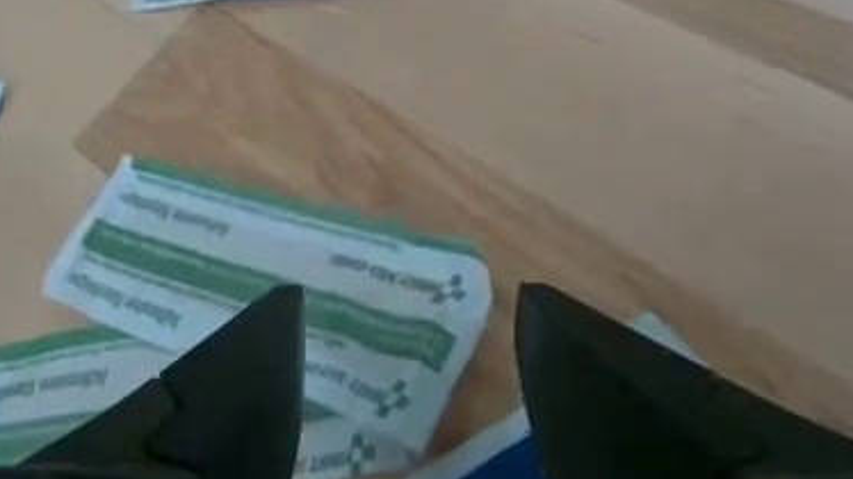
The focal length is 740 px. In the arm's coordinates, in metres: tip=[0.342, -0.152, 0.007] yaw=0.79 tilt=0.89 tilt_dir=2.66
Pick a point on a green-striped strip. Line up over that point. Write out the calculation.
Green-striped strip: pixel (411, 338)
Where the gripper would land: (440, 351)
Offset right in the image ≈ -0.004 m
Offset up in the image ≈ 0.003 m
Image right, in the arm's axes = (cos(yaw), sin(yaw)) = (cos(0.79), sin(0.79)) = (0.704, 0.710)
Image up, in the arm's axes = (-sin(yaw), cos(yaw)) = (-0.710, 0.704)
Move = offset right * image right + offset up * image up = -0.004 * (0.704, 0.710) + 0.003 * (-0.710, 0.704) = (-0.005, -0.001) m
New position = tip + move = (0.342, -0.152) + (-0.005, -0.001) = (0.337, -0.153) m
Distance to move = sqrt((-0.005)^2 + (-0.001)^2) = 0.005 m
Lined up already (within 0.02 m)? 0.005 < 0.02, so yes
